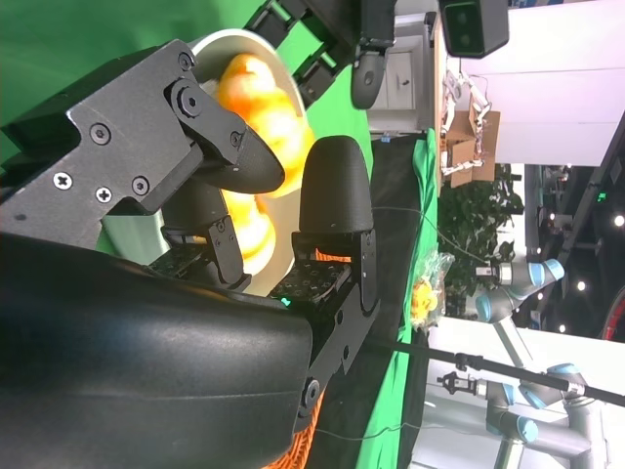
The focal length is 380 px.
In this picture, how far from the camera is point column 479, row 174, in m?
roughly 2.426 m
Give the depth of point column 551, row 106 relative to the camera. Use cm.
roughly 232.5 cm
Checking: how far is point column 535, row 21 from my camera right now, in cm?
roughly 201.8 cm
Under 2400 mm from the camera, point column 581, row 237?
no
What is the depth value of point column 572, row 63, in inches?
roughly 83.6 in
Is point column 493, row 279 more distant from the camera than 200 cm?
no
